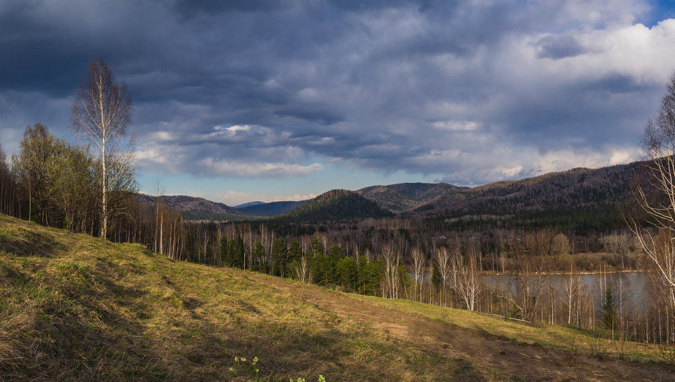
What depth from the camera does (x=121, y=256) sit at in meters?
15.7

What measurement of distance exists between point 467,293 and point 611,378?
4482cm

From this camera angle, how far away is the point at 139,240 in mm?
60063

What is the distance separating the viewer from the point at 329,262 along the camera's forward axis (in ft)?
197

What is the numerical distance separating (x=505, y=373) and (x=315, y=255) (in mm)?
56207

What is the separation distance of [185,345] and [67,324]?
85.5 inches

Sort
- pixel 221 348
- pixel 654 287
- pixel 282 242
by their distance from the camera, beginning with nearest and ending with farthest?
pixel 221 348 < pixel 654 287 < pixel 282 242

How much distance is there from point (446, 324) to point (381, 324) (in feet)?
18.5

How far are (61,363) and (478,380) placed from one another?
8597 mm

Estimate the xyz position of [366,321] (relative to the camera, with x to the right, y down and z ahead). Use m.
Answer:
(1.39, 5.97, 16.01)

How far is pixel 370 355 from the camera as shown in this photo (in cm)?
971

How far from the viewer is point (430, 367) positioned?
9543mm

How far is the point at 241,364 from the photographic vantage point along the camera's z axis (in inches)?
287

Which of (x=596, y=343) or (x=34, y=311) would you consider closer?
(x=34, y=311)

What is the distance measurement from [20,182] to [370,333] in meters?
46.5

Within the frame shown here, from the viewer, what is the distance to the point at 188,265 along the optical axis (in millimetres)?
23362

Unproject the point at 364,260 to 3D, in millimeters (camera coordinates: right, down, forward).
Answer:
(4697, 11883, 59692)

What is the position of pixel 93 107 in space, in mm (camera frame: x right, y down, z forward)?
(-16995, -5831, 25004)

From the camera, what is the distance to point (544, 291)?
52.7m

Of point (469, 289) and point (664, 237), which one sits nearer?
point (664, 237)

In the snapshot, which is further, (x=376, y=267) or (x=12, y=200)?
(x=376, y=267)

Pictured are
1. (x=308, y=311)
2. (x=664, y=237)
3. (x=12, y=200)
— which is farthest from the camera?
(x=12, y=200)

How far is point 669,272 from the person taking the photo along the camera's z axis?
16.5 meters
